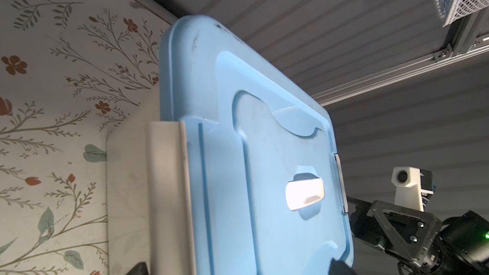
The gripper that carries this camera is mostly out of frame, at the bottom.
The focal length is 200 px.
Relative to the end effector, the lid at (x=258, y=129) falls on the right.
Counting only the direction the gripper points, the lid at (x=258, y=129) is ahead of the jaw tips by 8.8 cm.
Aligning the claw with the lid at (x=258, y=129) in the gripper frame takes 1.7 cm to the right and 3.5 cm up.
